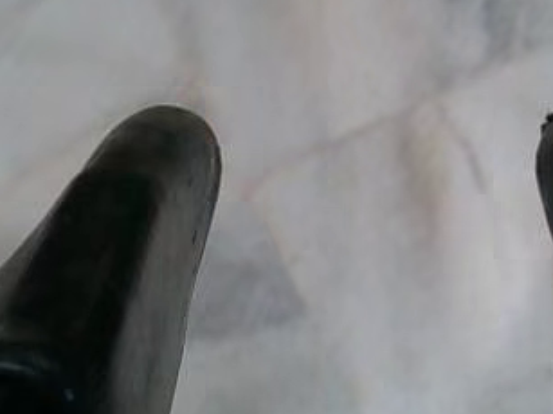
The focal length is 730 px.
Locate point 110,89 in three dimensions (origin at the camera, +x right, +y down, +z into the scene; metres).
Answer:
(-0.157, -0.112, 0.698)

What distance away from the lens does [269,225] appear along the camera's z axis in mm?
680

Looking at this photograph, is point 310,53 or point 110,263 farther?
point 310,53

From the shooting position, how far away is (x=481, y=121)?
2.252ft

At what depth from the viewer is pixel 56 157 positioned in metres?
0.691

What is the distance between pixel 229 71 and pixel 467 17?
9.42 inches

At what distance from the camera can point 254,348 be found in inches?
26.23

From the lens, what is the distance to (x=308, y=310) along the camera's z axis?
26.36 inches

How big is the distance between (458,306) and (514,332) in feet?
0.183

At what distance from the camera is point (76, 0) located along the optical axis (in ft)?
2.325

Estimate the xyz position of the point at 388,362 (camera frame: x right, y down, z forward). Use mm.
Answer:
(101, 140, 662)

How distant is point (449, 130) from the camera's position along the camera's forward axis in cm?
68.6

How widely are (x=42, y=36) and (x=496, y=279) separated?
1.598 feet

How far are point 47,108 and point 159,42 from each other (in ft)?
0.400

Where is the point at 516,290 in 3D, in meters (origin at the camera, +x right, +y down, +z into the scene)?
(0.222, 0.077, 0.667)

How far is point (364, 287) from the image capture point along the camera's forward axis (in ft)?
2.201

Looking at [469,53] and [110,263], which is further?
[469,53]

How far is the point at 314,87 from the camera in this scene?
2.278 feet

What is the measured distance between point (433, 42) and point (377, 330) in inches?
11.05

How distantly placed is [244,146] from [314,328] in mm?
180

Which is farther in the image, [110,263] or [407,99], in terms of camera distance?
[407,99]
